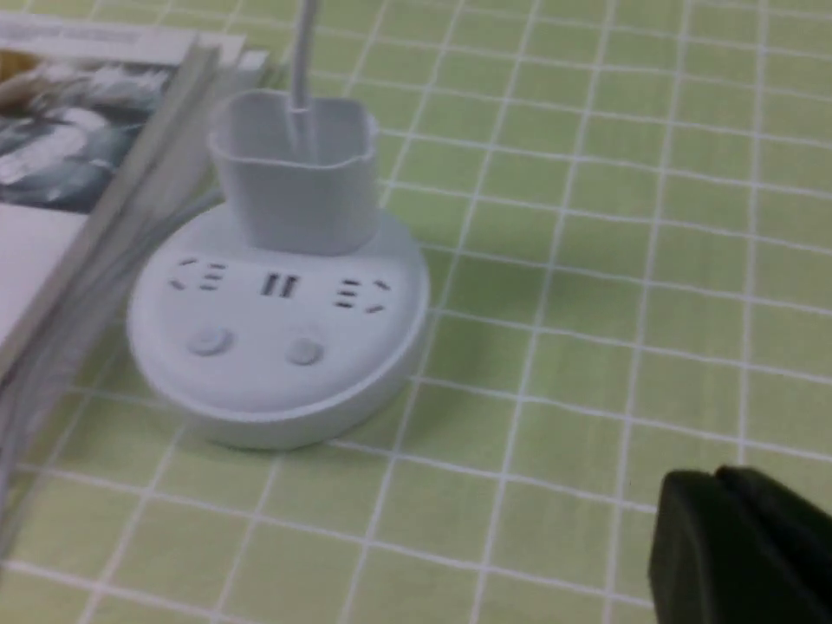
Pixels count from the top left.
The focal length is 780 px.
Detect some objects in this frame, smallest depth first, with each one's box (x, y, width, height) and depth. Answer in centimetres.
white round power strip: [127, 205, 303, 244], 34.1 cm
white plug adapter: [209, 90, 171, 166], 34.1 cm

